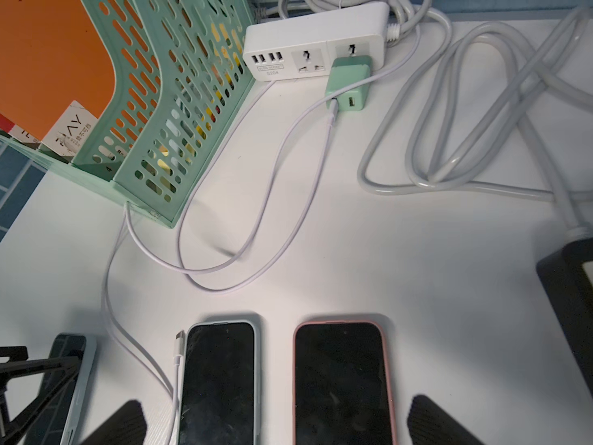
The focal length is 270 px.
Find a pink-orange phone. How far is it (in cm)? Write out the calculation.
Pixel: (342, 400)
Edges: (294, 404), (389, 404)
Size in pixels = 389 - 294 = 95 px
Actual size: about 7.1 cm
Depth = focal length * actual size / size in pixels = 270 * 7.1 / 95 = 20.2 cm
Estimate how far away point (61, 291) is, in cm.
36.7
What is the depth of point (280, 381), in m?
0.236
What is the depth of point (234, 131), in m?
0.360
